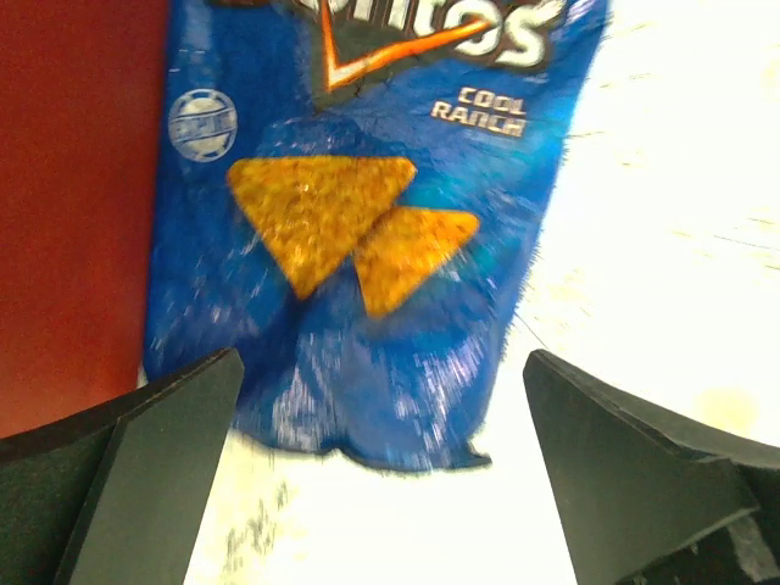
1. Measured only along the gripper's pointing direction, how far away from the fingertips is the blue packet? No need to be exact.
110 mm more.
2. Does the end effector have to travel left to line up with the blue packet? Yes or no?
no
